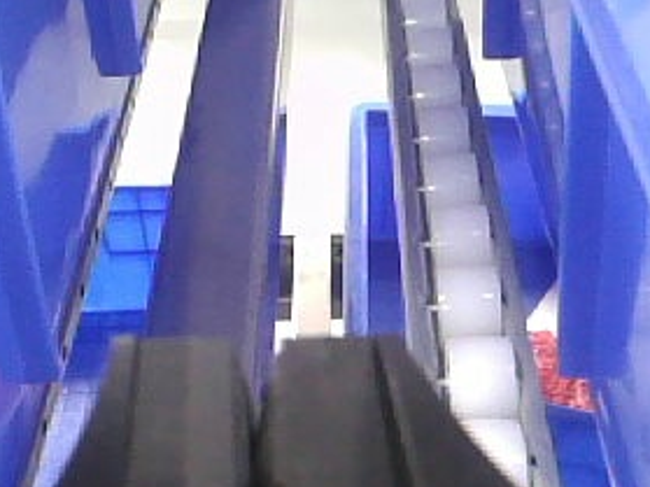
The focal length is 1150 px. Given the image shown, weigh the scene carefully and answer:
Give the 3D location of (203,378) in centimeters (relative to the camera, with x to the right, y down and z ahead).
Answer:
(-1.1, 1.2, 10.5)

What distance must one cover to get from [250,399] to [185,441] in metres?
0.010

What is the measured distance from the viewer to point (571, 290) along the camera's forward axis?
321 mm

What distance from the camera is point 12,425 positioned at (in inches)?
13.28

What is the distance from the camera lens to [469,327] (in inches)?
15.66

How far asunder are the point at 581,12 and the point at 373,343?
14.7 centimetres

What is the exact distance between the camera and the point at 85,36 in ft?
1.431

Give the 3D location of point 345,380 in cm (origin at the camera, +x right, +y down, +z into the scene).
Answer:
(0.2, 1.2, 10.6)

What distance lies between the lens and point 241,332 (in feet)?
1.206

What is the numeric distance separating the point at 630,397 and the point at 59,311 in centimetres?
18.1

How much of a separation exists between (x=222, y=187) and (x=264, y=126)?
0.149 feet

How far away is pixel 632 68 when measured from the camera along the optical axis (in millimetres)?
206

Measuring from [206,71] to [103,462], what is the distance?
42.6 centimetres

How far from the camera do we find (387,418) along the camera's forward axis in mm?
100

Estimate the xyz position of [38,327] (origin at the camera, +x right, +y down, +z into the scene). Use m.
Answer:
(-0.084, 0.024, 0.339)

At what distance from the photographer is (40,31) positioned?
35.5cm

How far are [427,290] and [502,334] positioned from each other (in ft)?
0.107

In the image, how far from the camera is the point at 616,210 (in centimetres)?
28.8
